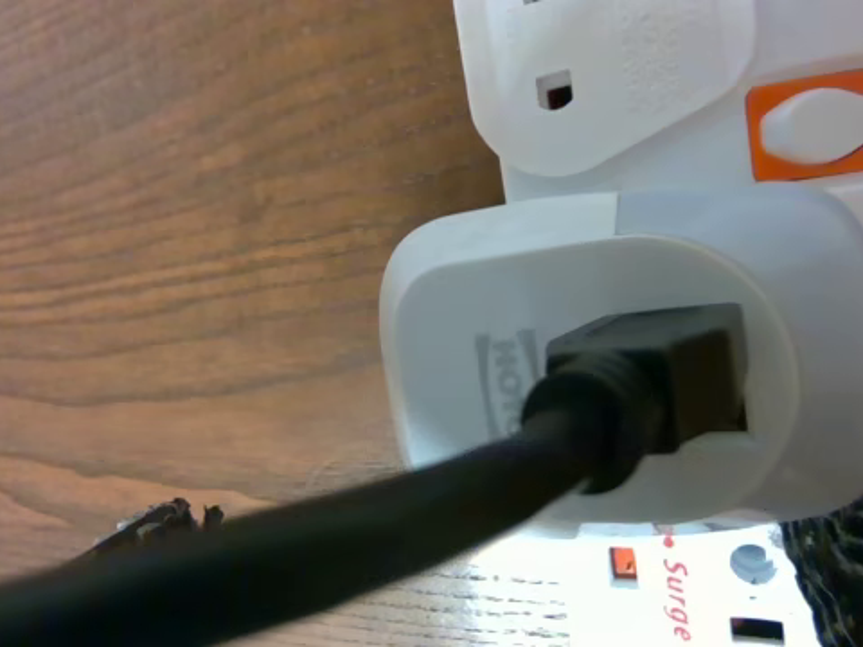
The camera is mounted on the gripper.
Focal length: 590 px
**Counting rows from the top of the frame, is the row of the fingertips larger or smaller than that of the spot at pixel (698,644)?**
Smaller.

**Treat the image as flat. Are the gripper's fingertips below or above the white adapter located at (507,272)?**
Below.

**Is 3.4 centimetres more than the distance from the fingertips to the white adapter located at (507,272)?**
No.

